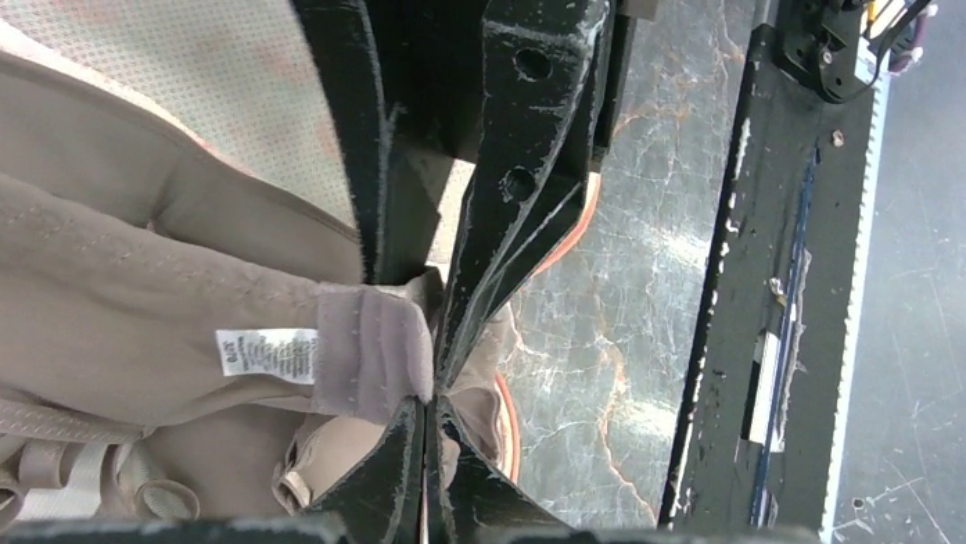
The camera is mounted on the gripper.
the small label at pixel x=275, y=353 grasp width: 0.013 meters
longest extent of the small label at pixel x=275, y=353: 0.027 meters
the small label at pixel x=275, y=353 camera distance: 0.165 meters
